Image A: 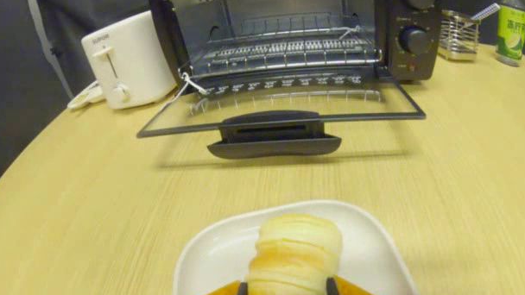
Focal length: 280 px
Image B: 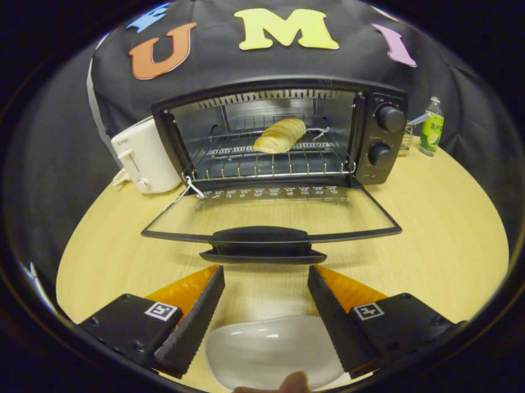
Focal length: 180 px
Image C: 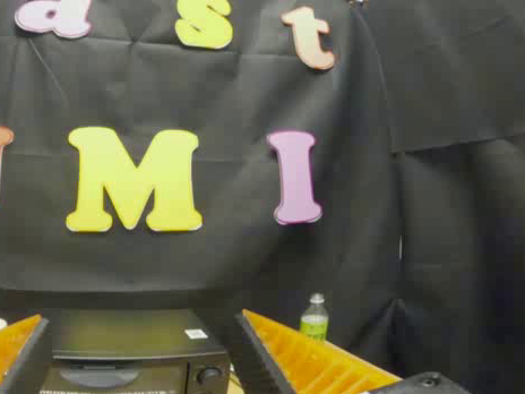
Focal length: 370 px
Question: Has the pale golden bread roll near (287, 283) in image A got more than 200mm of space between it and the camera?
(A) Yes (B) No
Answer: (B) No

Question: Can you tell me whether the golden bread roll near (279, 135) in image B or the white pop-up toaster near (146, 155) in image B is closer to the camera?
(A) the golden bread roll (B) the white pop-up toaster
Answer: (A) the golden bread roll

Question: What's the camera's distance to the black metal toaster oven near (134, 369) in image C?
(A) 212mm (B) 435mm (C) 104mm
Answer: (B) 435mm

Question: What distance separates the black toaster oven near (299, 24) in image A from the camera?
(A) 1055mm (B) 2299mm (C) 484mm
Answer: (C) 484mm

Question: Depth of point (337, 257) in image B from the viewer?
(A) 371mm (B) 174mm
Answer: (B) 174mm

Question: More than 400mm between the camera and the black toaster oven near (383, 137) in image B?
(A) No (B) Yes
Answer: (A) No

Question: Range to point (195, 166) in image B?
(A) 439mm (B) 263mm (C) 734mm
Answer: (B) 263mm

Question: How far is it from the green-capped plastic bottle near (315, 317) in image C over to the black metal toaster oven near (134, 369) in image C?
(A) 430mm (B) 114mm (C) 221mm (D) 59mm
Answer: (A) 430mm

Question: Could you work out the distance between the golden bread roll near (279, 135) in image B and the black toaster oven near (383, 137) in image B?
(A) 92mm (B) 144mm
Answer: (B) 144mm

